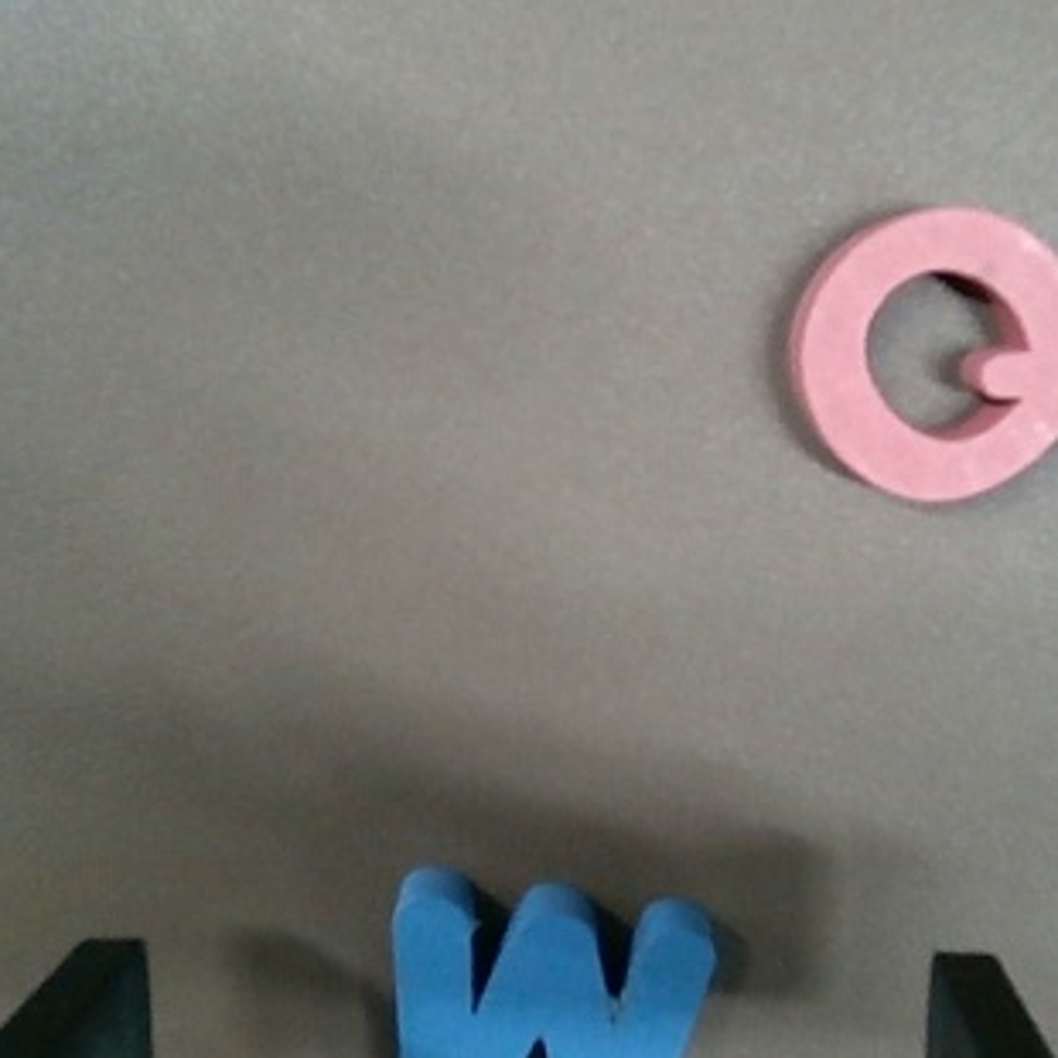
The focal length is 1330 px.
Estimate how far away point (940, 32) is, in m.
0.15
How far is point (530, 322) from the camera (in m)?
0.15
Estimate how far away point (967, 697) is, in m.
0.16
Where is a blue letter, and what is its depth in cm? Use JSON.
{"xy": [465, 1039], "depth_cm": 15.7}
